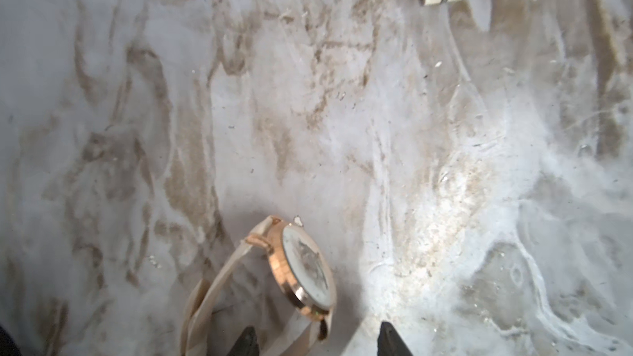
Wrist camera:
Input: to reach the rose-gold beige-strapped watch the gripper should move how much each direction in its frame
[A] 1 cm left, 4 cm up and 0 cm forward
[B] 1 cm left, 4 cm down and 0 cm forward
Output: A
